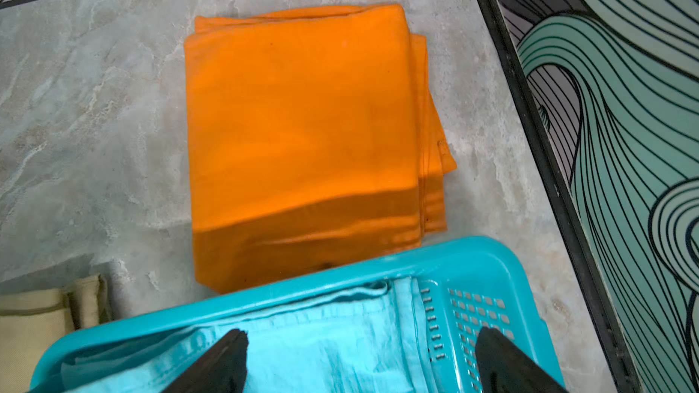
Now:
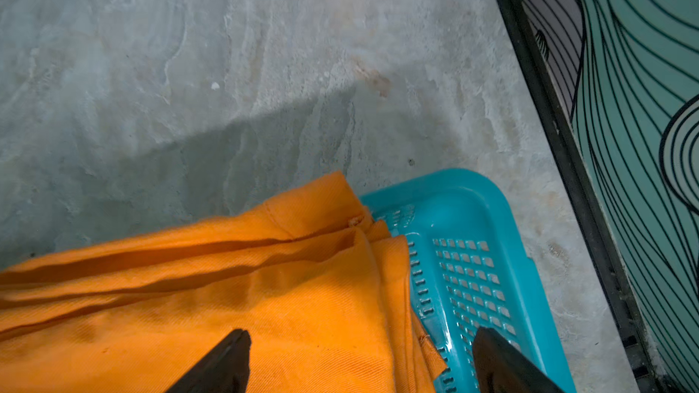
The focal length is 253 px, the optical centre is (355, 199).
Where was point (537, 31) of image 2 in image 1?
[540, 106]
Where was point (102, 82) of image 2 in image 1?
[156, 120]
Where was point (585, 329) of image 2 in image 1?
[585, 384]
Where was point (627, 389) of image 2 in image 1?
out of view
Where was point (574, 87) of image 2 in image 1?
[572, 157]
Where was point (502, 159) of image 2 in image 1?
[510, 218]
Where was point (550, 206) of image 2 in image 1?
[553, 264]
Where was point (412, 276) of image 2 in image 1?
[426, 321]
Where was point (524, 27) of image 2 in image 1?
[529, 101]
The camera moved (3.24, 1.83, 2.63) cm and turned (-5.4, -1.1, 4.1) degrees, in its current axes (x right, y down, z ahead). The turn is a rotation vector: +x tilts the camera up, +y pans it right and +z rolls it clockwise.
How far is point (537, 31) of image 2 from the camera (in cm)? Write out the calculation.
Same point in image 1: (540, 106)
Lens distortion: small, but non-square pixels can throw off triangulation
Depth ≈ 28.4 cm
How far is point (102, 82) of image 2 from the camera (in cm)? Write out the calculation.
Same point in image 1: (156, 120)
Lens distortion: small, but non-square pixels can throw off triangulation
Depth ≈ 26.8 cm
